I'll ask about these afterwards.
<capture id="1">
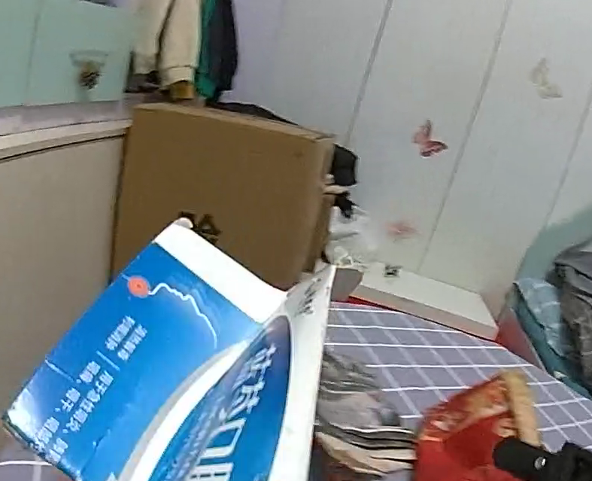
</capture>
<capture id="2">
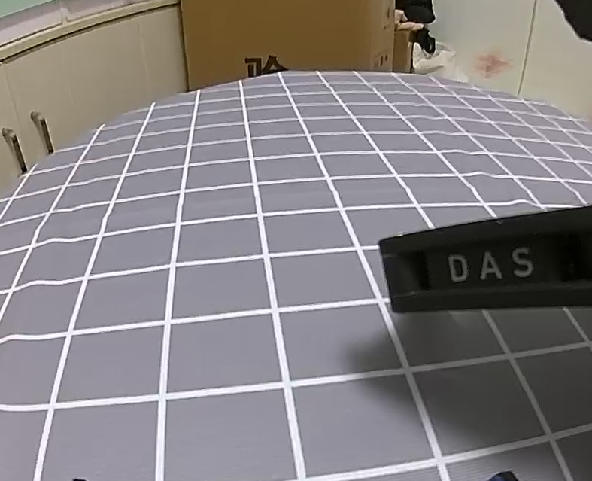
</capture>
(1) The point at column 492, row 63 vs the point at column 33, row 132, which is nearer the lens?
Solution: The point at column 33, row 132.
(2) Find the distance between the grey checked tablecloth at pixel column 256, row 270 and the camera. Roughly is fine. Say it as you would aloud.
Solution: Seven inches.
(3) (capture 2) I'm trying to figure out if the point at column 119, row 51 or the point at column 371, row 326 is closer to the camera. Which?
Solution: The point at column 371, row 326.
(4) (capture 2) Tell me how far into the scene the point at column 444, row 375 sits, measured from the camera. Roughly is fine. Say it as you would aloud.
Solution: Five inches.
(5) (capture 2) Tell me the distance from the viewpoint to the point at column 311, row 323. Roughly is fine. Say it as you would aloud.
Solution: Six inches.
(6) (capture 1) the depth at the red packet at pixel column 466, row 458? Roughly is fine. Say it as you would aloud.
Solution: Ten inches.
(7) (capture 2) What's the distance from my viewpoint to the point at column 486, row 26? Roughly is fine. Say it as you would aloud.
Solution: Fifty-five inches.
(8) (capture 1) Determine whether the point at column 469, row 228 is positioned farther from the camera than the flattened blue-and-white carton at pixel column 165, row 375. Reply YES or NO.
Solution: YES.
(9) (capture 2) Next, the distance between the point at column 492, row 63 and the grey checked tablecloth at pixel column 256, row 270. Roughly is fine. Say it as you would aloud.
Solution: Sixty-three inches.
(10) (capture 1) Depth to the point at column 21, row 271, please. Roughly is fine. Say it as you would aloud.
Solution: Thirty inches.
